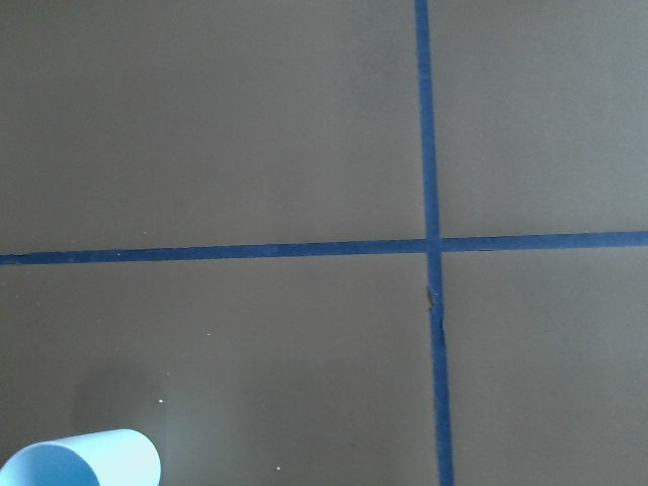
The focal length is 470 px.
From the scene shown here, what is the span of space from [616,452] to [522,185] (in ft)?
0.613

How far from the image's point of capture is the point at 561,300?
0.322 m

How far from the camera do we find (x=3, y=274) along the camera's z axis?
1.271ft

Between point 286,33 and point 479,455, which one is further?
point 286,33

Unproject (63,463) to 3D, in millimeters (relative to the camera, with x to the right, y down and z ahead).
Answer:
(-167, 142, 297)

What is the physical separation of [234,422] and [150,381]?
0.073 meters

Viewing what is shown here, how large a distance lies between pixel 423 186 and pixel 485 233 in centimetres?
5.6

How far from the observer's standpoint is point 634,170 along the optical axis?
0.327 m

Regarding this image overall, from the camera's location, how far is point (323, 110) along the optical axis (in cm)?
36.6

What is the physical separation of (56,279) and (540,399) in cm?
37.6

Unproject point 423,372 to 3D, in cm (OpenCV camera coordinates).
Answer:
(6.9, 9.2, 32.8)

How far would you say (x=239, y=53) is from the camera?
1.257ft

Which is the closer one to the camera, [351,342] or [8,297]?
[351,342]

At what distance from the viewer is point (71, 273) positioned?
0.378 metres

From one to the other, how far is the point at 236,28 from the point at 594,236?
0.318 metres

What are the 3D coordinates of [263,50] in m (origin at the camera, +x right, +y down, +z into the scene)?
(-0.050, -0.156, 0.380)

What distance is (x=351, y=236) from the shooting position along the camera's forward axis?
349 millimetres

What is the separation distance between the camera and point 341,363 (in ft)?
1.106

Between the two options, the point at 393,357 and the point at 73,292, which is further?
the point at 73,292

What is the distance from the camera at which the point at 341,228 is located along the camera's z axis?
35.1cm

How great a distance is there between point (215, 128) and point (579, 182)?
10.91 inches
